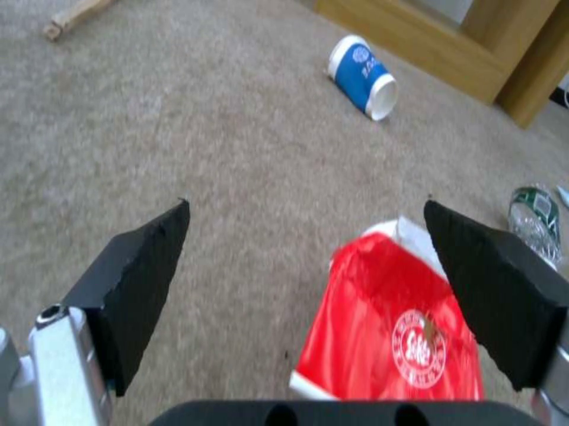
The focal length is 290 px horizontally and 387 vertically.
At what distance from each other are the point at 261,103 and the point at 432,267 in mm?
293

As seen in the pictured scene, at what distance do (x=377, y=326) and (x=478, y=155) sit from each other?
1.797 ft

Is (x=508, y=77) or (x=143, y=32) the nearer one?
(x=143, y=32)

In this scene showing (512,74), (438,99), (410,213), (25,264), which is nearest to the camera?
(25,264)

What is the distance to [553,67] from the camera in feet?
2.65

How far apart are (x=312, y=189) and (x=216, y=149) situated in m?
0.11

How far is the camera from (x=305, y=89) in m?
0.50

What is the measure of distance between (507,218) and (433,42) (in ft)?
1.75

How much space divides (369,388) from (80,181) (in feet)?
0.84

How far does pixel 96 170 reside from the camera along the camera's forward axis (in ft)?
0.83

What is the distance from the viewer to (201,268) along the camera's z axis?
23.1 centimetres

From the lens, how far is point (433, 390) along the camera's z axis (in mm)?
198

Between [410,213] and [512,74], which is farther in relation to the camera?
[512,74]

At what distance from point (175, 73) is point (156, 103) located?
0.224ft

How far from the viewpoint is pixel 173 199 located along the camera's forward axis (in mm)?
262

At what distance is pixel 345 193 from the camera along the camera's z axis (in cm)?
36.0

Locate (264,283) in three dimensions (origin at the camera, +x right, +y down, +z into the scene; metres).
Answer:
(-0.017, 0.046, 0.244)

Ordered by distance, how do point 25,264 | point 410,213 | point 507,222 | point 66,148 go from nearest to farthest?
point 25,264, point 66,148, point 410,213, point 507,222

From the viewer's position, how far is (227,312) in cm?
21.8

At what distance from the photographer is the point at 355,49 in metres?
0.52

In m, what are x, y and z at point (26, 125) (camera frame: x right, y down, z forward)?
(-0.228, -0.057, 0.254)

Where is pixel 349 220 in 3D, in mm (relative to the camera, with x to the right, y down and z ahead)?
(74, 7, 331)

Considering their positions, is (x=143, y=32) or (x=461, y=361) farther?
(x=143, y=32)
